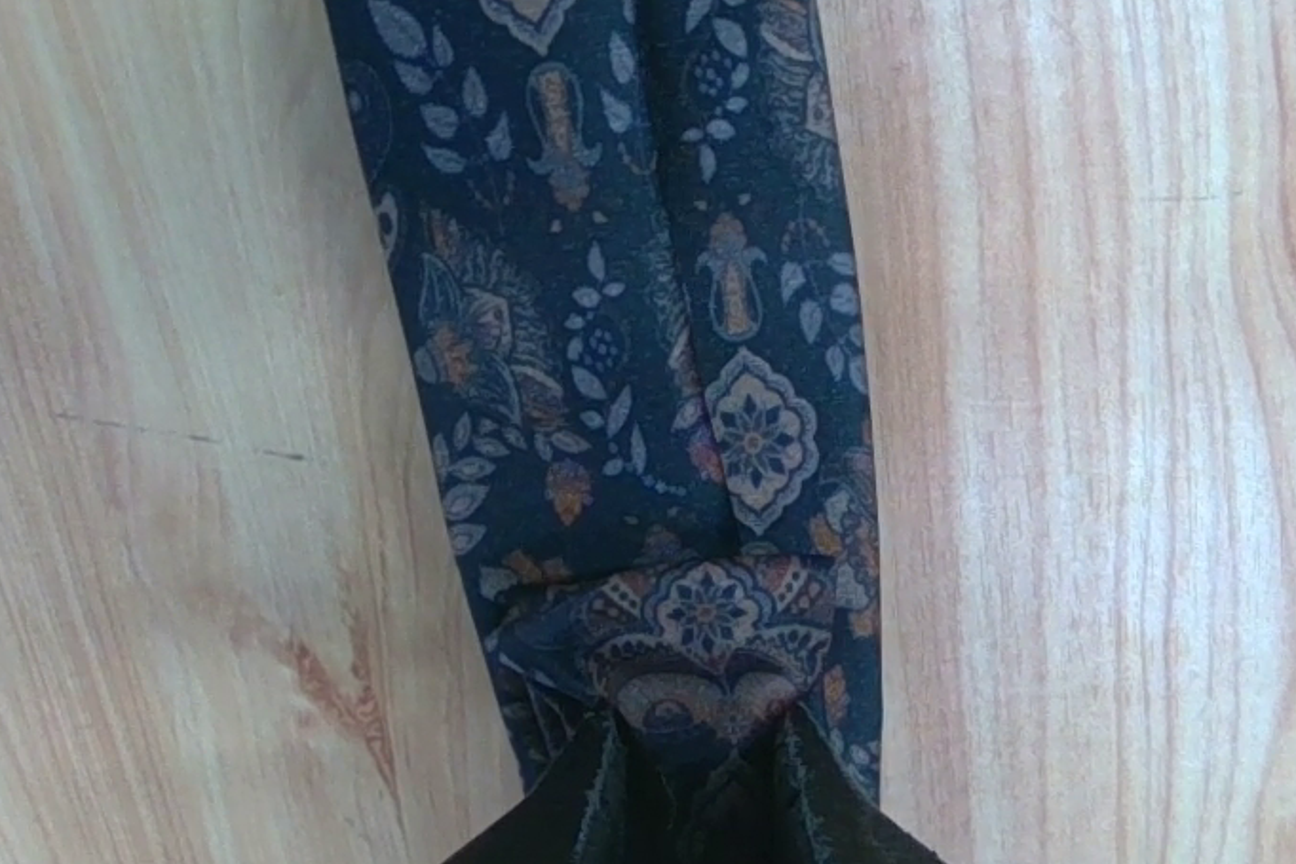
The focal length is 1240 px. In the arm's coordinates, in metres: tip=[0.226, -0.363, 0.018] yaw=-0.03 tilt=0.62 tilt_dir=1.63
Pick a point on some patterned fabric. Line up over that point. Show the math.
Patterned fabric: pixel (571, 23)
Going straight down, the gripper lands at: (704, 740)
Gap right in the image ≈ -0.015 m
Gap up in the image ≈ 0.080 m
Image right, in the arm's axes = (cos(yaw), sin(yaw)) = (cos(-0.03), sin(-0.03)) = (1.000, -0.030)
Image up, in the arm's axes = (-sin(yaw), cos(yaw)) = (0.030, 1.000)
Move = gap right × image right + gap up × image up = -0.015 × (1.000, -0.030) + 0.080 × (0.030, 1.000) = (-0.013, 0.080) m
New position = tip + move = (0.226, -0.363) + (-0.013, 0.080) = (0.213, -0.283) m
Distance to move = √((-0.013)² + 0.080²) = 0.081 m
Lined up before the move (within 0.02 m)? 0.081 ≥ 0.02, so no
